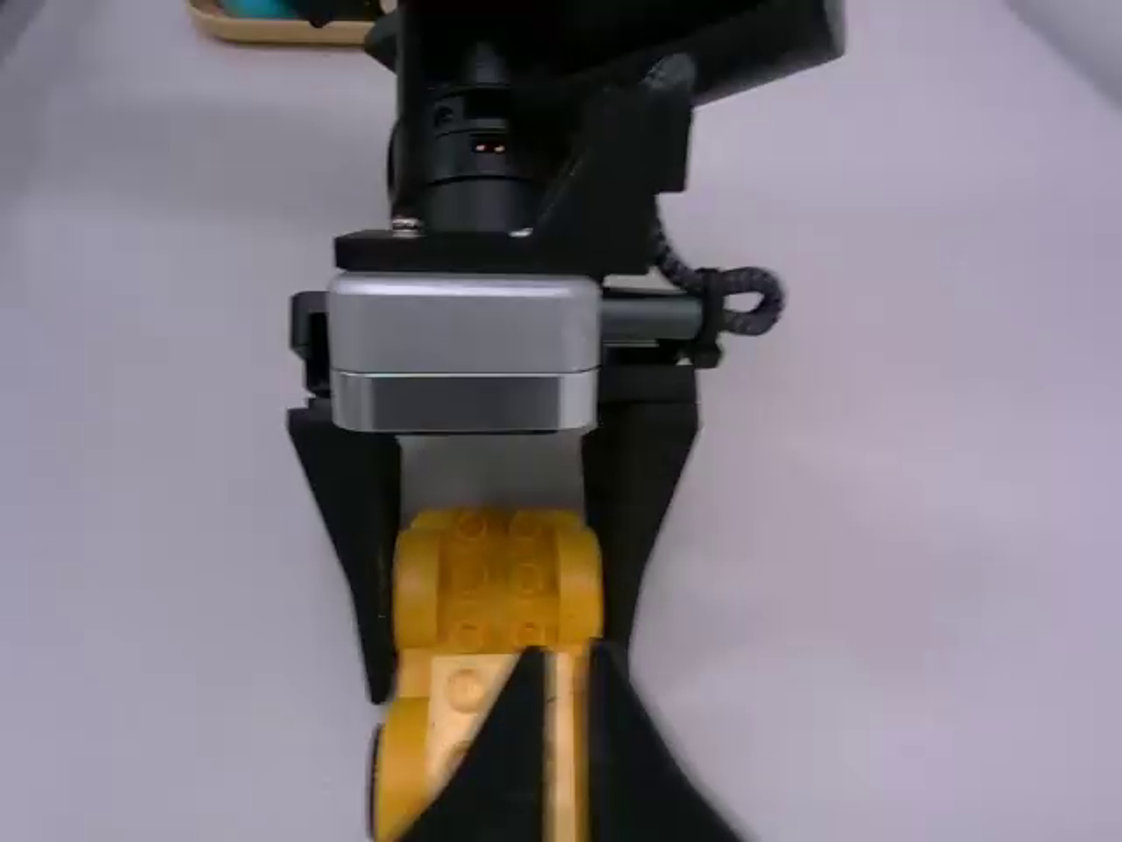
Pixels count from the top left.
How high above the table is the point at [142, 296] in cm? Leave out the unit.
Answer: 0.0
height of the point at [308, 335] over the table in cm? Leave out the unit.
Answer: 8.0
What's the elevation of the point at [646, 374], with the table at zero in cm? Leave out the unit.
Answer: 7.9
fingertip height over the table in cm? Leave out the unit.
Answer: 10.6
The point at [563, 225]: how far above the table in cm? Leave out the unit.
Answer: 13.4
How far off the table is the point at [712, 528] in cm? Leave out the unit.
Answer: 0.0
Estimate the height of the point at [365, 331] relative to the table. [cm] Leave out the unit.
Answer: 12.3
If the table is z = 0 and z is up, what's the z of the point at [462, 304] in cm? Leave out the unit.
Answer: 12.7
